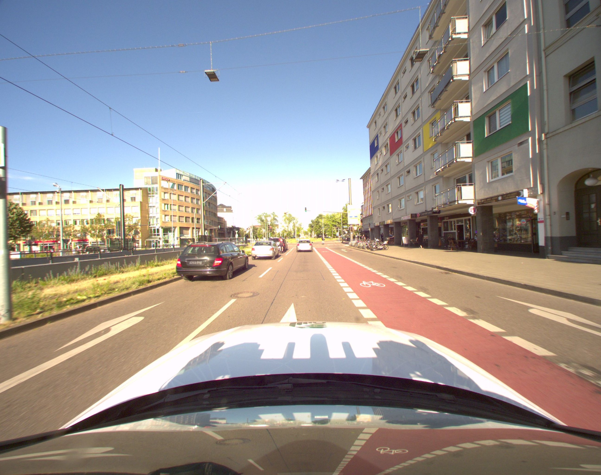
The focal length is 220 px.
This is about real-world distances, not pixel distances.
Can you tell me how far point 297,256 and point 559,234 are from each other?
15477 mm

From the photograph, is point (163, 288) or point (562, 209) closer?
point (163, 288)

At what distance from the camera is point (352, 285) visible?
7122 millimetres

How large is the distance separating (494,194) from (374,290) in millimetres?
12426

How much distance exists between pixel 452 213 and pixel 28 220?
48167mm

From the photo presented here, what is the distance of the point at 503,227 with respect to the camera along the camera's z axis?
52.8 feet

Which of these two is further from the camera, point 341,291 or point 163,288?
point 163,288

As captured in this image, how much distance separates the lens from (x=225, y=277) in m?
8.45

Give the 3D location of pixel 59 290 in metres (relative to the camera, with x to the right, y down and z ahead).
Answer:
(-7.39, 1.60, 6.76)

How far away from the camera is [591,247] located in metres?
9.65

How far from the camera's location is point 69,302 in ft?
17.5

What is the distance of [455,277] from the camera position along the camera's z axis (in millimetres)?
8370

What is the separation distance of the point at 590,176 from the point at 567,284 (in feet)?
23.4

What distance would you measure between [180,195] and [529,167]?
8342cm

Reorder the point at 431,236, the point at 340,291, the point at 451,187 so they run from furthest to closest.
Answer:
the point at 431,236
the point at 451,187
the point at 340,291

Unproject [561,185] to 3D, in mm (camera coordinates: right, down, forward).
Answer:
(11798, -2276, 10331)

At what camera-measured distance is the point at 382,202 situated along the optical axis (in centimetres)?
3460

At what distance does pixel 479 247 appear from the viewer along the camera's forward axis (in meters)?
15.2

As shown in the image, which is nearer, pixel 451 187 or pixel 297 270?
pixel 297 270

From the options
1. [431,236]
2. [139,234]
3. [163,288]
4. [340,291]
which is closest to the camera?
[340,291]

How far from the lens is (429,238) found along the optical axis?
70.6 feet

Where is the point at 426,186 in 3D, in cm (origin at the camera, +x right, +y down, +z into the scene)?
(1156, -462, 2127)

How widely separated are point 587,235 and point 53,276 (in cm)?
2137
